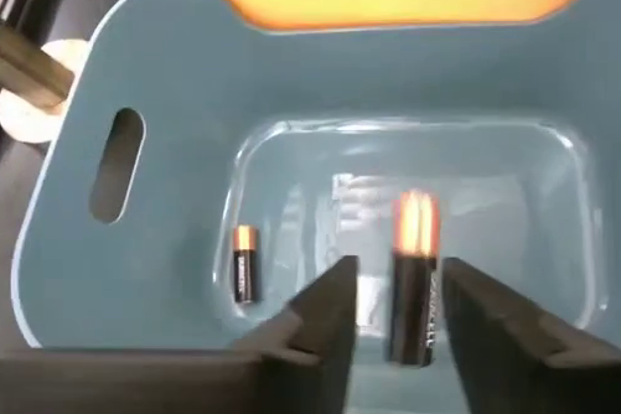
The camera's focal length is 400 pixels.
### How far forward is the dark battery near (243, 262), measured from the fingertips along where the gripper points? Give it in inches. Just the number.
5.2

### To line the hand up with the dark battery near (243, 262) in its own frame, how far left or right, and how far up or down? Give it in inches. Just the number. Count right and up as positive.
(-3.4, -2.5)

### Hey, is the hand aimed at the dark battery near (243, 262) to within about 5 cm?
no

